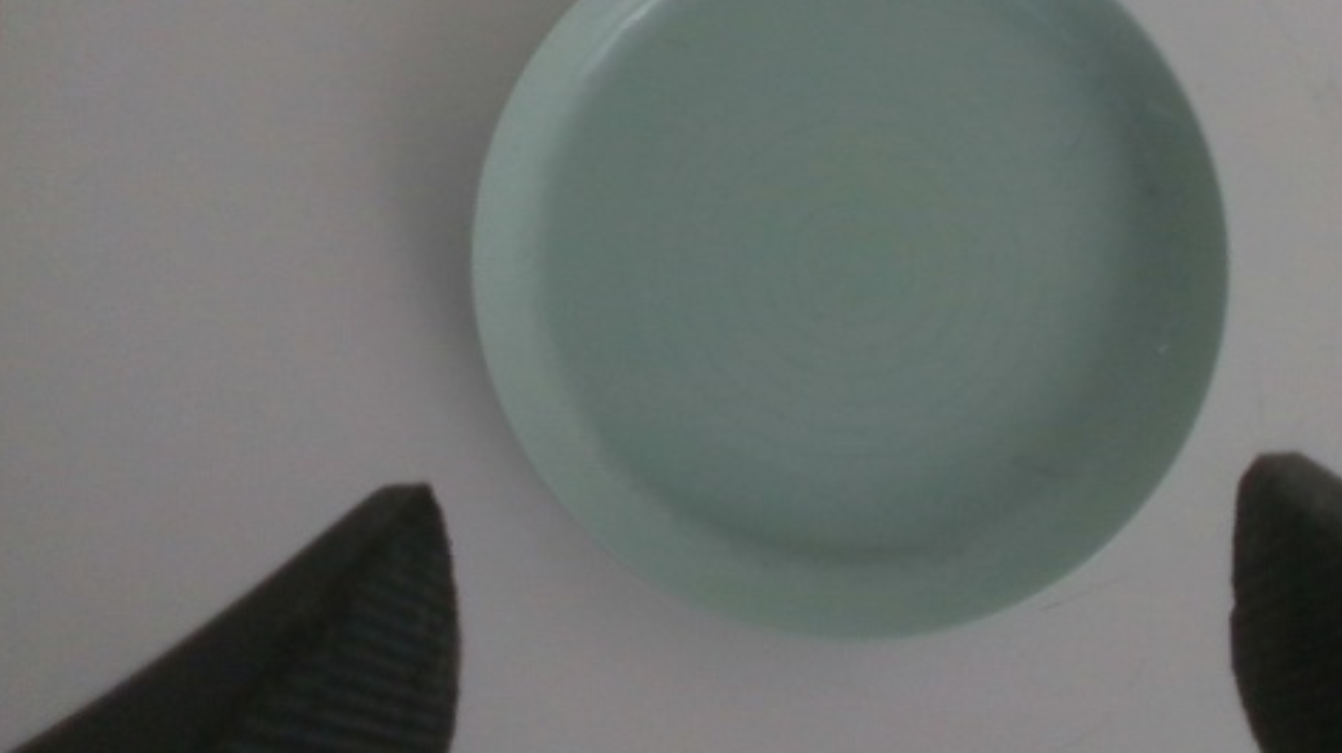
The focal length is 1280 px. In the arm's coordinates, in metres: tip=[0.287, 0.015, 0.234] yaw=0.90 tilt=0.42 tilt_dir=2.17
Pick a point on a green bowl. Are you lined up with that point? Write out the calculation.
Green bowl: pixel (853, 259)
Spot straight below the gripper: (725, 397)
Error right in the picture ≈ 0.035 m
Error up in the picture ≈ 0.035 m
Picture right, in the arm's axes = (cos(yaw), sin(yaw)) = (cos(0.90), sin(0.90)) = (0.622, 0.783)
Picture up, in the arm's axes = (-sin(yaw), cos(yaw)) = (-0.783, 0.622)
Move = error right * picture right + error up * picture up = 0.035 * (0.622, 0.783) + 0.035 * (-0.783, 0.622) = (-0.006, 0.049) m
Target = tip + move = (0.287, 0.015) + (-0.006, 0.049) = (0.281, 0.064) m
Length of the move = sqrt((-0.006)^2 + 0.049^2) = 0.049 m
Lined up (within 0.02 m)? 0.049 >= 0.02, so no
